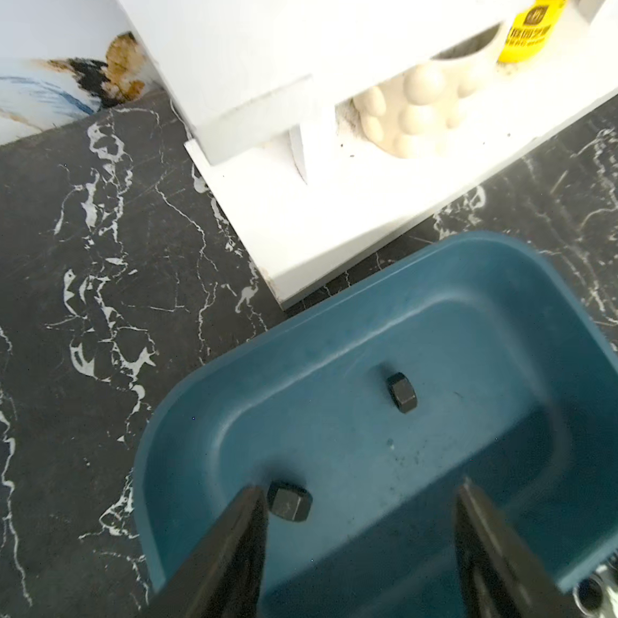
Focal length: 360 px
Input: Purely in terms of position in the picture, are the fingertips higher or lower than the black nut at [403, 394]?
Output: lower
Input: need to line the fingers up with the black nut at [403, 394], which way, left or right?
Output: right
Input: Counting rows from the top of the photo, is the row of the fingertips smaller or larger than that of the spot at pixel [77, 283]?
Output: larger
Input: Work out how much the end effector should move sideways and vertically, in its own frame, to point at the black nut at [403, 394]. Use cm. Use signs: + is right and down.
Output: 2.5, 6.4
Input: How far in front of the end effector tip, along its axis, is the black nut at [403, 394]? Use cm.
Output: 11.4
